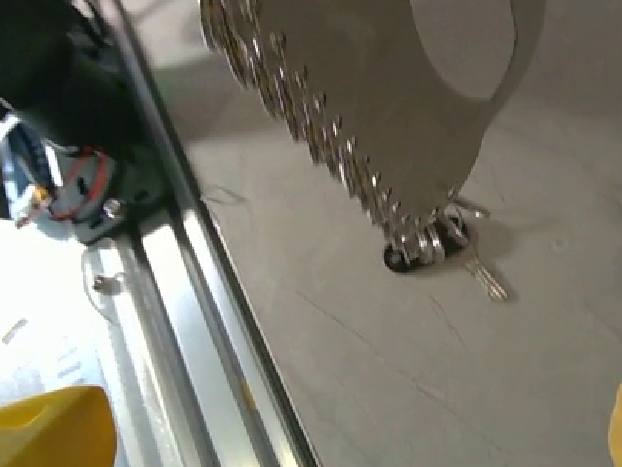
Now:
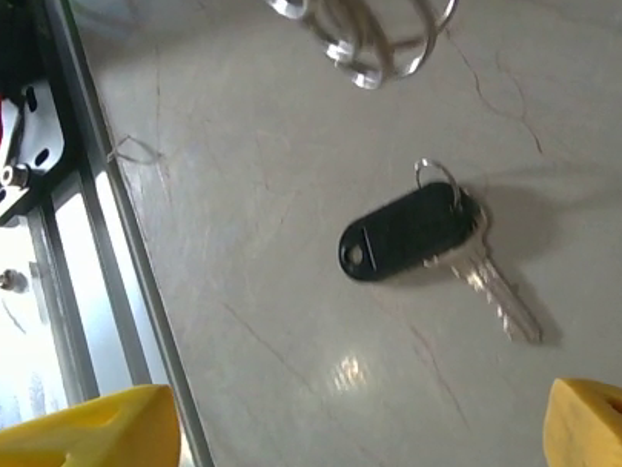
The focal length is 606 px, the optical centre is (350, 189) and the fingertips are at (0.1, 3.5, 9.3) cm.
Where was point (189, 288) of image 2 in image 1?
[268, 282]
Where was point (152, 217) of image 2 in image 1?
[236, 238]
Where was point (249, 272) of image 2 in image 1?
[317, 271]
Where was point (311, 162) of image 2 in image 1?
[362, 205]
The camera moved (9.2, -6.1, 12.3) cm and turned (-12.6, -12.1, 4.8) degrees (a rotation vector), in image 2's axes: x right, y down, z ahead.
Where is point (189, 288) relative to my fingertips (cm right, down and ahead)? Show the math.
Match in image 1: (268, 282)
Lens distortion: small
With the camera's turn undone = (268, 282) rotated by (12.6, 12.1, -4.8) degrees = (399, 149)
Disparity in x = 399 - 189 = 210 px
Pixels from centre = 399 - 350 = 49 px
Depth = (focal length * move right - pixels from centre * move ahead) / disparity = (606 * 9.2 - 49 * 12.3) / 210 = (5575.2 - 602.7) / 210 = 4972.5 / 210 = 23.7 cm
Right of the camera = (x - centre x) * depth / focal length = (189 - 350) * 23.7 / 606 = -6.3 cm
Down from the camera = (y - centre y) * depth / focal length = (288 - 189) * 23.7 / 606 = 3.9 cm
Offset = (right, down, depth) - fingertips = (-6.3, 3.9, 23.7) - (0.1, 3.5, 9.3) = (-6.4, 0.4, 14.4) cm
Is that point where the fingertips would close? no
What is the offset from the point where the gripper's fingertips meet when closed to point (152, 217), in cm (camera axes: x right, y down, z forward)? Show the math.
Match in image 1: (236, 238)
Lens distortion: small
With the camera's turn undone = (236, 238) rotated by (12.6, 12.1, -4.8) degrees = (364, 108)
Disparity in x = 364 - 152 = 212 px
Pixels from centre = 364 - 350 = 14 px
Depth = (focal length * move right - pixels from centre * move ahead) / disparity = (606 * 9.2 - 14 * 12.3) / 212 = (5575.2 - 172.2) / 212 = 5403 / 212 = 25.5 cm
Right of the camera = (x - centre x) * depth / focal length = (152 - 350) * 25.5 / 606 = -8.3 cm
Down from the camera = (y - centre y) * depth / focal length = (217 - 189) * 25.5 / 606 = 1.2 cm
Offset = (right, down, depth) - fingertips = (-8.3, 1.2, 25.5) - (0.1, 3.5, 9.3) = (-8.4, -2.3, 16.2) cm
Is that point where the fingertips would close? no
